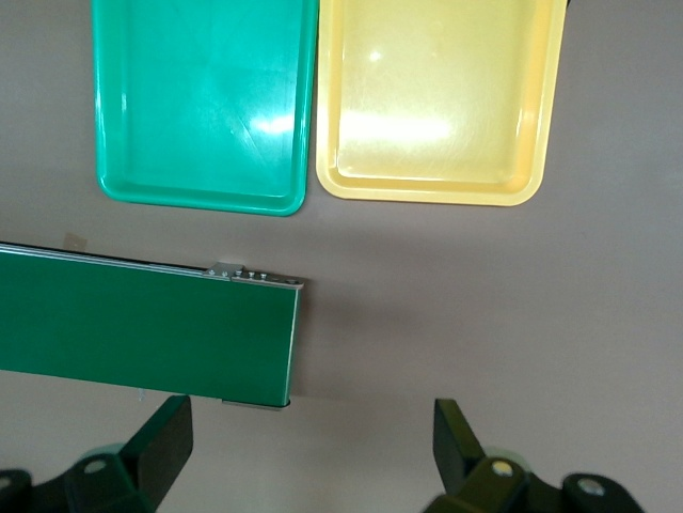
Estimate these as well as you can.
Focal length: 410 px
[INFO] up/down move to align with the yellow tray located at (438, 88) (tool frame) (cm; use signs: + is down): -22.1
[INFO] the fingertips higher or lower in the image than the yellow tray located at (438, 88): lower
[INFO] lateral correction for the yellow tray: right
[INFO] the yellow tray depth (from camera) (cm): 48.6
